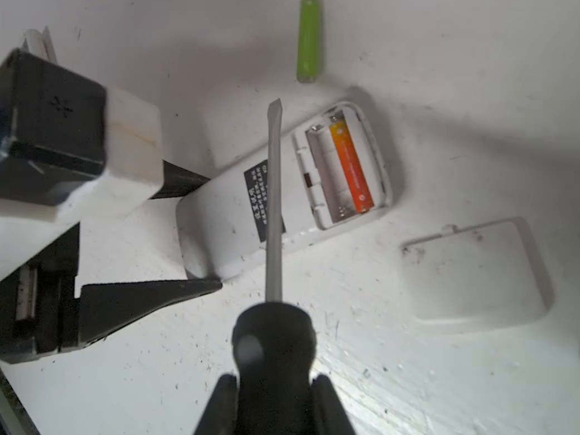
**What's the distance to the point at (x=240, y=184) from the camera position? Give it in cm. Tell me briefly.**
Looking through the camera, the point at (x=240, y=184) is about 20.2cm away.

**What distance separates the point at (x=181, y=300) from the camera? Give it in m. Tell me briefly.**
The camera sees the point at (x=181, y=300) at a depth of 0.195m.

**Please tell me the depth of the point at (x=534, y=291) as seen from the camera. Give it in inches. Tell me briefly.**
In this image, the depth of the point at (x=534, y=291) is roughly 5.6in.

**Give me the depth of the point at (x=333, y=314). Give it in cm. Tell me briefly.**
In this image, the depth of the point at (x=333, y=314) is roughly 19.0cm.

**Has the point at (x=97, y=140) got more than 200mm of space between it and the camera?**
No

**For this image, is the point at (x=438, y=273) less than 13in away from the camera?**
Yes

